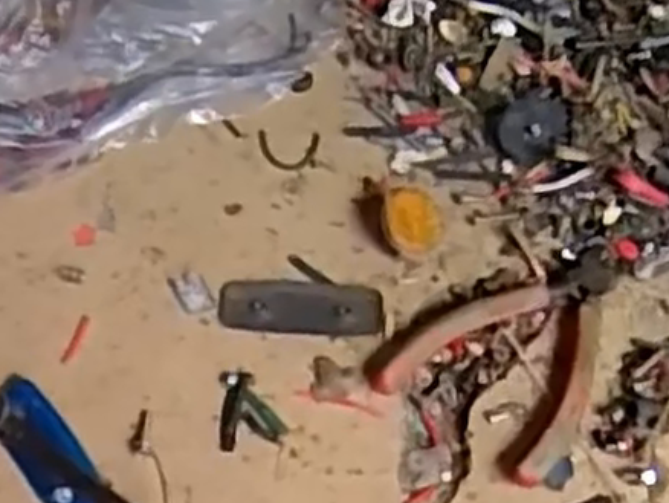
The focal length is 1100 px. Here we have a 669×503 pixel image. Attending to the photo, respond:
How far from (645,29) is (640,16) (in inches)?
0.53

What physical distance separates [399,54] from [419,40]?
17 mm

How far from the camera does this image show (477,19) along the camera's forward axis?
2.352ft

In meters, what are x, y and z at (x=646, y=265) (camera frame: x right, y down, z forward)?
(0.171, 0.007, 0.620)

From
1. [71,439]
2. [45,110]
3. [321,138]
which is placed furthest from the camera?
[321,138]

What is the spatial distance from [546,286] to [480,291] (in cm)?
3.5

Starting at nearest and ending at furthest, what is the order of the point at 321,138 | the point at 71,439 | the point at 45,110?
the point at 71,439, the point at 45,110, the point at 321,138

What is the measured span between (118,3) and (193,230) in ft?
0.439

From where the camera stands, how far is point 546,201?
646 mm

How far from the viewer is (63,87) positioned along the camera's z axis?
0.606 m

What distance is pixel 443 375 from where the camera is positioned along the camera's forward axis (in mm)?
580

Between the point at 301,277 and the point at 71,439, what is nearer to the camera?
the point at 71,439

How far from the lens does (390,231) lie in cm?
61.5

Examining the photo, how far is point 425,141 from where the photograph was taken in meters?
0.668

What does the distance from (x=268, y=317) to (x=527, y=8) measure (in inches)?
11.31

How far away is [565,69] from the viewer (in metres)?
0.686

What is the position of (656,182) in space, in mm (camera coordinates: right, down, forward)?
(185, -40, 649)

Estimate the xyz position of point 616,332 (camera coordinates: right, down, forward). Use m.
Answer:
(0.147, 0.042, 0.594)

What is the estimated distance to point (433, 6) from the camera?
28.47 inches

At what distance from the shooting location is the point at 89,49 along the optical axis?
0.594 meters

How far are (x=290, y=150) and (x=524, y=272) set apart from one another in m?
0.153

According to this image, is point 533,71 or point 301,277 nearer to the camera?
point 301,277

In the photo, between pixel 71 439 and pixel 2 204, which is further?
pixel 2 204
